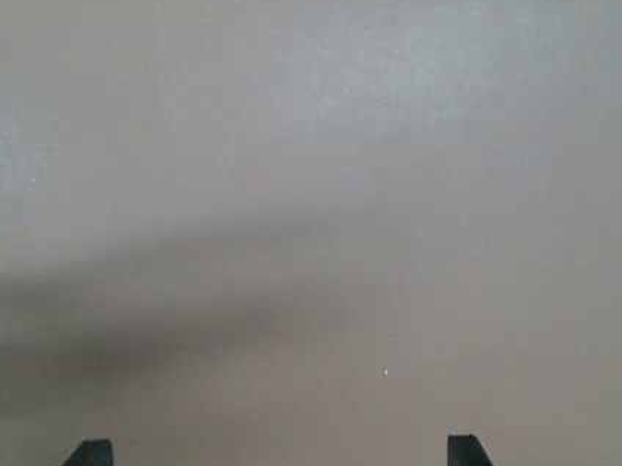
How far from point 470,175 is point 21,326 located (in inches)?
20.66

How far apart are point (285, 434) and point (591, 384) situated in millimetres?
358

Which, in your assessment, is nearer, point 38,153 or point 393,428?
point 38,153

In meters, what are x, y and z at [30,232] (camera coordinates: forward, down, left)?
(0.621, -0.001, 0.306)

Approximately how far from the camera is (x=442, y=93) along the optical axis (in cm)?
58.7

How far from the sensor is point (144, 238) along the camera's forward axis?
2.035ft

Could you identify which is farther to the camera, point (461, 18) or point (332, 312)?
point (332, 312)

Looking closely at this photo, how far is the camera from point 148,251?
0.622 meters

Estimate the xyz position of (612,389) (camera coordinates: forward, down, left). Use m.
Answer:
(0.641, 0.180, -0.347)

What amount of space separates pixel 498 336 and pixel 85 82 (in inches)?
20.54

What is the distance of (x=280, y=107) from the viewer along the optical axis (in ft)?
1.943

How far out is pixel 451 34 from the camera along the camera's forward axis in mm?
576

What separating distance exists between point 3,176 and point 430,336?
1.628ft

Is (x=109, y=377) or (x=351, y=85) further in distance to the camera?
(x=109, y=377)

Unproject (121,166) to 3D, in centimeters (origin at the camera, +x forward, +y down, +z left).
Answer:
(60.6, -7.1, 20.2)

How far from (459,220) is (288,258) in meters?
0.190

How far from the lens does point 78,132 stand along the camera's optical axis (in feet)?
1.971

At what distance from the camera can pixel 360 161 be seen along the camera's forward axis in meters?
0.601

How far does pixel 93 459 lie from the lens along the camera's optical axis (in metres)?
0.137

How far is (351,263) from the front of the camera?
621 millimetres
